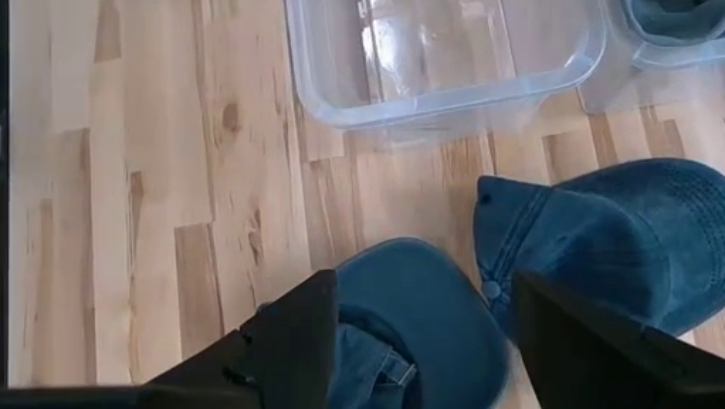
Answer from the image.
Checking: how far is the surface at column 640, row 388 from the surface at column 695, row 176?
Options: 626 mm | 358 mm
358 mm
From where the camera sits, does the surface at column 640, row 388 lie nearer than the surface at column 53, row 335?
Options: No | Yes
Yes
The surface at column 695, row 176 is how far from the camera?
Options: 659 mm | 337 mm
337 mm
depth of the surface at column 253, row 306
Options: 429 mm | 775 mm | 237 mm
429 mm
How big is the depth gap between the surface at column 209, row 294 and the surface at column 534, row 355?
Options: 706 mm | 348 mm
348 mm
